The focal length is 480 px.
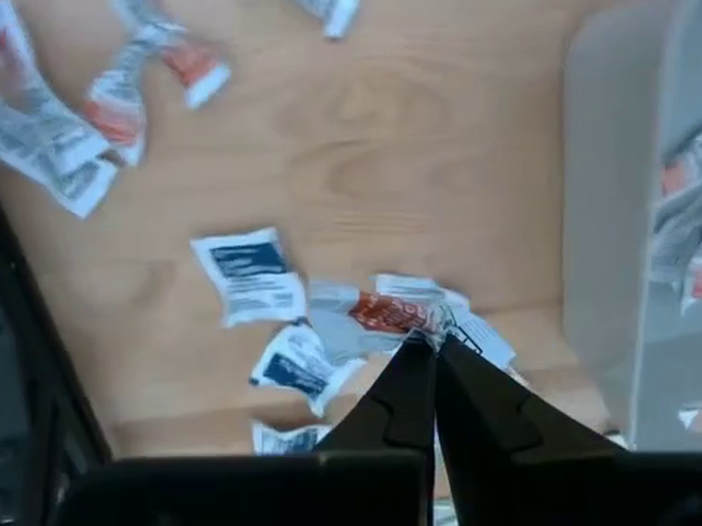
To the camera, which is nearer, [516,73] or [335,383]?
[516,73]

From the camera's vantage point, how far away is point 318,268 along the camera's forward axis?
0.236m

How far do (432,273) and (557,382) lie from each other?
0.359 ft

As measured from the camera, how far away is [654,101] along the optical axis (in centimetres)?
13.3

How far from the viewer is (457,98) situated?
206 millimetres

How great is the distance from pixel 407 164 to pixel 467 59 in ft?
0.168

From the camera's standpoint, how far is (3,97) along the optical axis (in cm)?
19.7

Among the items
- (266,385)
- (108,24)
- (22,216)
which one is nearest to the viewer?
(108,24)

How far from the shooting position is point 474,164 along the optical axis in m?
0.218

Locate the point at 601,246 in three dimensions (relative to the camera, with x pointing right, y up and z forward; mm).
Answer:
(106, 7, 192)

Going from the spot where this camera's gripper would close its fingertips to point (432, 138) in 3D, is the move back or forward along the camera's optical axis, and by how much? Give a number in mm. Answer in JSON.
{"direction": "forward", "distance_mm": 104}

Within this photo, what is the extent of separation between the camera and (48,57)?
0.194 metres

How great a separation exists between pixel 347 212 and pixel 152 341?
0.120m

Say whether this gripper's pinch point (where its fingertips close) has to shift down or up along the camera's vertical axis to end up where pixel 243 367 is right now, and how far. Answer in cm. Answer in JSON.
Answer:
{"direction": "down", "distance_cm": 3.6}

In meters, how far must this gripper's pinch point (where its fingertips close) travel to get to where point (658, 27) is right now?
0.115

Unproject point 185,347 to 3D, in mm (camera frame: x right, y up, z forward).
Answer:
(-85, -44, 251)

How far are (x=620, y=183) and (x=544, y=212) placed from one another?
6.3cm

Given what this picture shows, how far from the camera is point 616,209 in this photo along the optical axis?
173 millimetres

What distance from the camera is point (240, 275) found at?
23.3 centimetres

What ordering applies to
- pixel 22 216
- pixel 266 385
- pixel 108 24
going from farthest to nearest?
pixel 266 385 → pixel 22 216 → pixel 108 24

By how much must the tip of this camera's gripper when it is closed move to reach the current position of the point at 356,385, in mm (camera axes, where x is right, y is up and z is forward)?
(-15, -48, 157)

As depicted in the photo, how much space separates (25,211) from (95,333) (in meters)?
0.066

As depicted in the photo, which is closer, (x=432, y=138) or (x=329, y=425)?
(x=432, y=138)

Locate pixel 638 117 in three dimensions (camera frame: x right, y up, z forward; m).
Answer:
(0.092, 0.046, 0.144)

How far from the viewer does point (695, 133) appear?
0.699 ft

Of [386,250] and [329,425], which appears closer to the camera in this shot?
[386,250]

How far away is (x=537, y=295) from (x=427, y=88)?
0.123 meters
